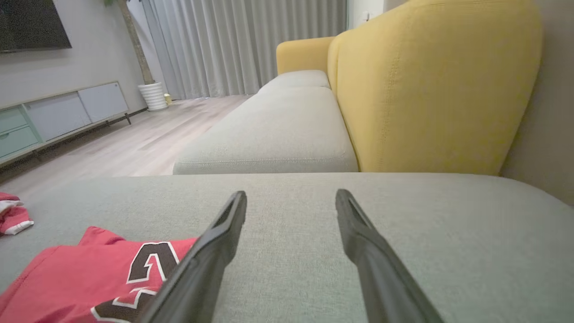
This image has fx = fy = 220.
Input: Find the depth of the point at (x=238, y=141). I need it in inches. Tell me briefly.
Output: Its depth is about 27.3 in.
Input: Find the depth of the point at (x=345, y=72). I need it in inches. Tell me briefly.
Output: Its depth is about 39.1 in.
Input: Find the depth of the point at (x=56, y=91). I need it in inches. Tell me briefly.
Output: Its depth is about 83.0 in.
Input: Find the depth of the point at (x=153, y=95). I need it in inches. Tell me briefly.
Output: Its depth is about 123.1 in.
Input: Find the depth of the point at (x=293, y=191). I need it in inches. Tell me briefly.
Output: Its depth is about 15.1 in.
Input: Find the depth of the point at (x=421, y=207). I need it in inches. Tell me briefly.
Output: Its depth is about 12.6 in.
